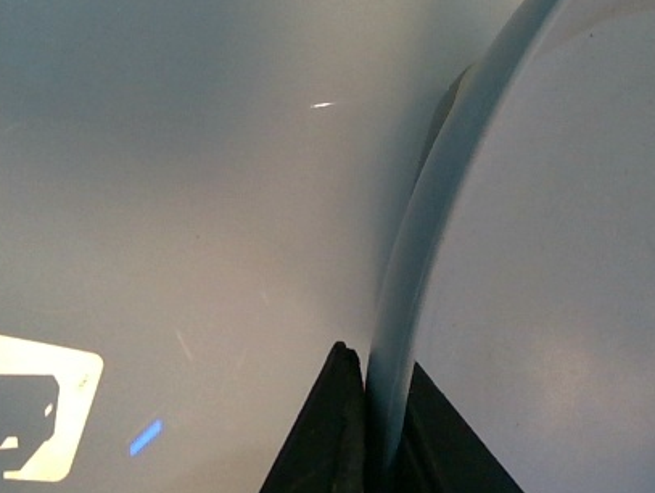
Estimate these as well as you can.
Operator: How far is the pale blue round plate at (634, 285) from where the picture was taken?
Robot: It's 14.4 centimeters away.
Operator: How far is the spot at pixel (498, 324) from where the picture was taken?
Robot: It's 12.4 centimeters away.
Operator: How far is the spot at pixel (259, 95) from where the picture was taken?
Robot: It's 41.0 centimeters away.
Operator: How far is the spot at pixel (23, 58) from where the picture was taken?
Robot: It's 32.7 centimeters away.
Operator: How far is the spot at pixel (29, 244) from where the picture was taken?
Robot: It's 33.4 centimeters away.
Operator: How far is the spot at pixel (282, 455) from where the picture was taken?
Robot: It's 7.5 centimeters away.
